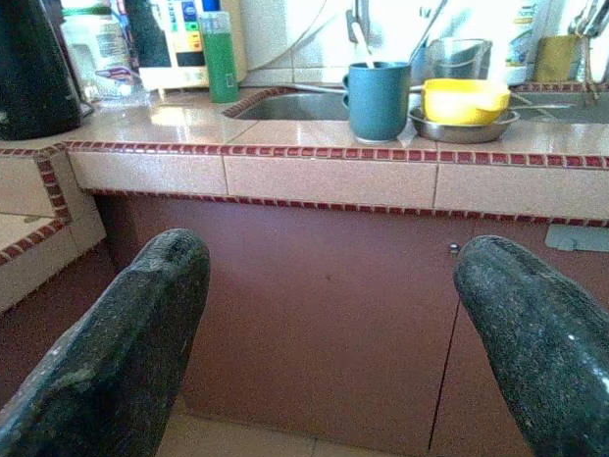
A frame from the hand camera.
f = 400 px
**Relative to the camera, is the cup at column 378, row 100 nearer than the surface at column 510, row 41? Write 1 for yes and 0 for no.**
1

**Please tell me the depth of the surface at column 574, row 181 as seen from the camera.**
43.5 centimeters

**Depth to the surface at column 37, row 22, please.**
60.6 centimeters

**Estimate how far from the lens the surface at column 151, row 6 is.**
83.1 centimeters

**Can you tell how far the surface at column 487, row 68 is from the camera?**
82.6 centimeters

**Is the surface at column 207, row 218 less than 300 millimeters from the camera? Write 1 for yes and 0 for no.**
0

